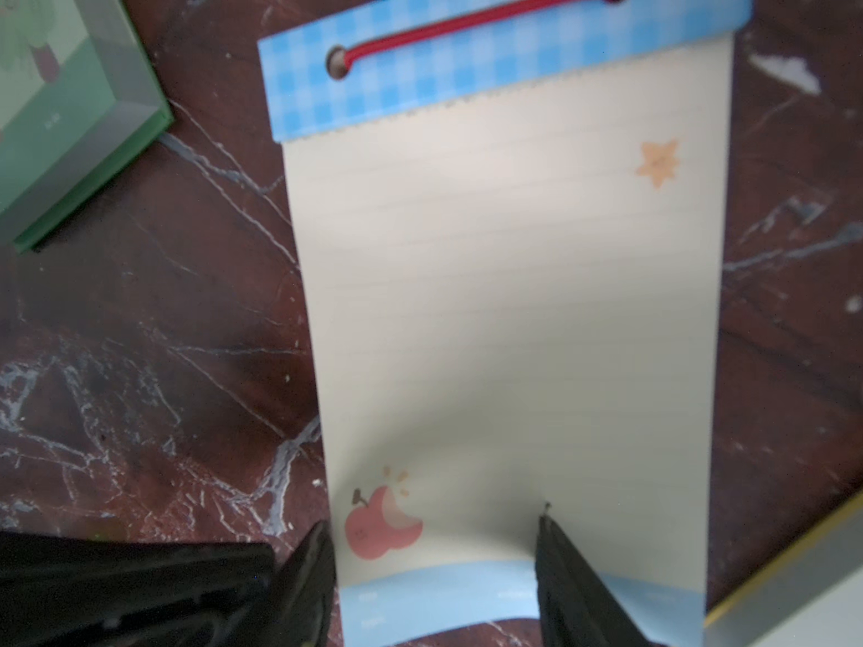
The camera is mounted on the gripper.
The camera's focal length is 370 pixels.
[request] Would you say the pale top page @ (508, 224) is left or right of the gripper?
[reply] Right.
[request] Please report the up or down distance, in the wrist camera image, between the gripper's pointing line and the pale top page @ (508, 224).
[reply] 7.0cm up.
[request] I need the approach-axis distance from the fingertips to the pale top page @ (508, 224).
[reply] 2.1cm.
